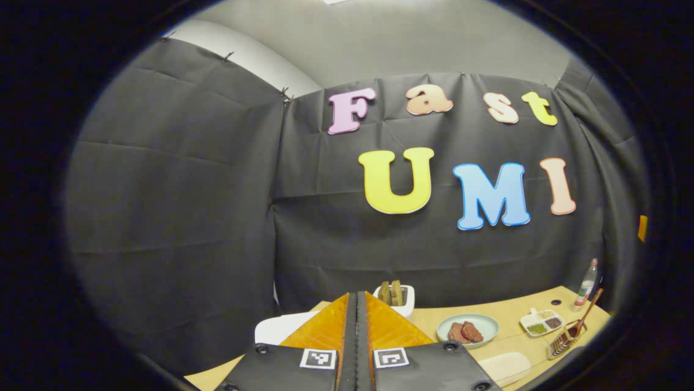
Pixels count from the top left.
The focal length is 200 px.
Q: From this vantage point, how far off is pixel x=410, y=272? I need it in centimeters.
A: Maybe 76 cm.
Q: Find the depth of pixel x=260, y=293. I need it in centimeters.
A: Pixel x=260, y=293 sits about 90 cm away.
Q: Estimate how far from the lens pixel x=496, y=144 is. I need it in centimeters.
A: Estimated at 67 cm.
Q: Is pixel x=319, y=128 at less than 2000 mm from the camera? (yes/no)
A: yes
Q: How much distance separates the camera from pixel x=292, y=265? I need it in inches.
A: I'd estimate 38 in.
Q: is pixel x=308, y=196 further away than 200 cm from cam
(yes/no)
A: no
